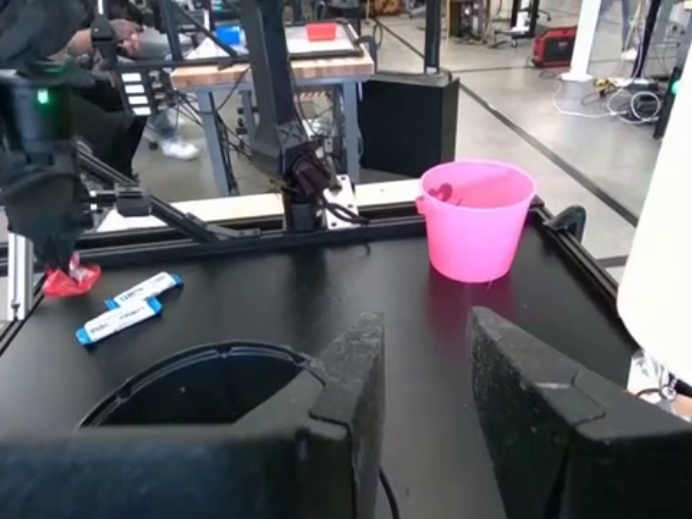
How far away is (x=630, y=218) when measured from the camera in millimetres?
2279

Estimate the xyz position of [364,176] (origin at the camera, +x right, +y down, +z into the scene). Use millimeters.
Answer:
(113, -498, 2808)

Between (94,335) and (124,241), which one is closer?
(94,335)

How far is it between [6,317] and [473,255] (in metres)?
0.596

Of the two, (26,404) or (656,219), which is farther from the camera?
(26,404)

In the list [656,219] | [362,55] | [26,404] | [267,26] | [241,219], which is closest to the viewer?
[656,219]

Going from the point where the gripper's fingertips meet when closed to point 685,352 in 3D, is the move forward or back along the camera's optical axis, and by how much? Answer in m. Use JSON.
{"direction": "forward", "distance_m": 0.131}

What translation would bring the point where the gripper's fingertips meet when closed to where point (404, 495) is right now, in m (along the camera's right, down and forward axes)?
(0.030, 0.173, 0.268)

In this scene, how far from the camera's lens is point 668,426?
0.188 feet

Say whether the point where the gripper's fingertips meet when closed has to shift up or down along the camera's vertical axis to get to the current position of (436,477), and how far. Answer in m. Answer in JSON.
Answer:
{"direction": "down", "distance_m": 0.164}

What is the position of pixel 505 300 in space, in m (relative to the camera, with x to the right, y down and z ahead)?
(0.197, 0.051, 0.566)

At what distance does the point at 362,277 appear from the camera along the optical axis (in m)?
0.630

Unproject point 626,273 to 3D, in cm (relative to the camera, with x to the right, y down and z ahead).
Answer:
(17.7, 0.9, 28.4)

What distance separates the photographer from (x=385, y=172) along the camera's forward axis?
2876 mm

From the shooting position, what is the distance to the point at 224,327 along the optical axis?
0.567 meters

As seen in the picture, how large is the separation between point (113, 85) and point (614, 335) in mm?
2048

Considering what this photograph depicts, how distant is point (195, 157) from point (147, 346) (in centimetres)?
276.9

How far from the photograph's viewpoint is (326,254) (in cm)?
68.5

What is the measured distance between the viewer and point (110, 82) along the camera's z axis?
1.938 m

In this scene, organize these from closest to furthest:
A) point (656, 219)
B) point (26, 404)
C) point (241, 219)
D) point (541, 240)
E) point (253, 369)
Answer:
point (656, 219)
point (253, 369)
point (26, 404)
point (541, 240)
point (241, 219)

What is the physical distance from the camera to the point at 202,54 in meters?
2.012

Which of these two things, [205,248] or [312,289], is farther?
[205,248]

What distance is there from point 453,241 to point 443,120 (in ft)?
7.192

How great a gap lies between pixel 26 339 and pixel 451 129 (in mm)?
2496

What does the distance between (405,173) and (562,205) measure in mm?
920

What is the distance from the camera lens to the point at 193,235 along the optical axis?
696 mm

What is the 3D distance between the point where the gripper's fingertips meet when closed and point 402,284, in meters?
0.506
